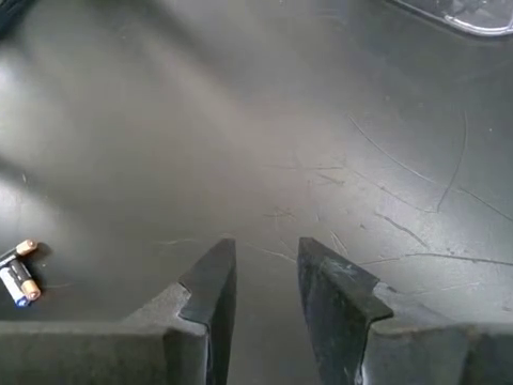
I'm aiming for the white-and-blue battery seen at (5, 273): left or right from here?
left
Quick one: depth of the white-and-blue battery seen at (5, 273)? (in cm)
28.7 centimeters
